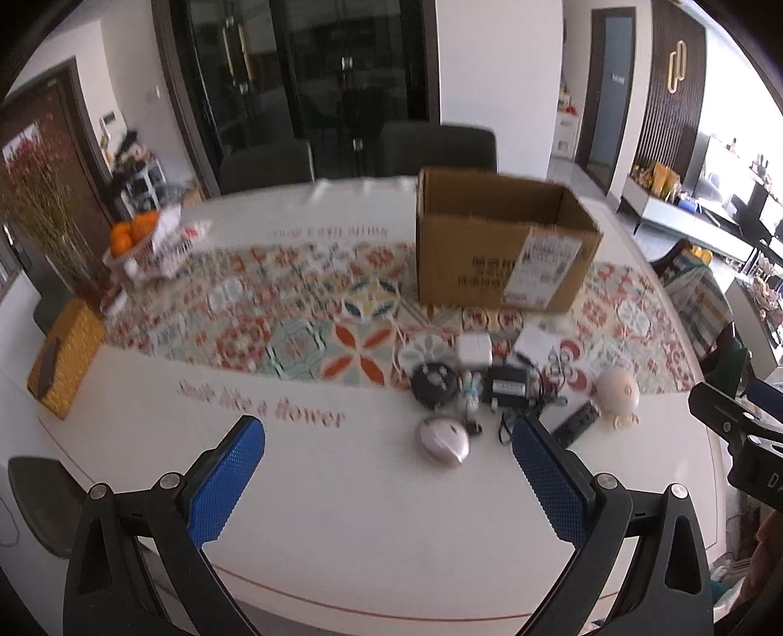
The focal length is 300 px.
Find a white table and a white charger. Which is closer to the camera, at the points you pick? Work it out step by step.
White table: at (343, 514), depth ≈ 27.2 cm
White charger: at (473, 350), depth ≈ 35.1 cm
Compare the depths: 27.2 < 35.1
Closer to the camera: white table
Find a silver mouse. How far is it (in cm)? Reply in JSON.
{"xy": [442, 439], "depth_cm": 28.6}
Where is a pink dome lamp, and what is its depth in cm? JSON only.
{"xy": [618, 394], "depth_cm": 28.8}
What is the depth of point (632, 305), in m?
0.408
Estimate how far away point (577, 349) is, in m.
0.369
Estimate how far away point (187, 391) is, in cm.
37.3
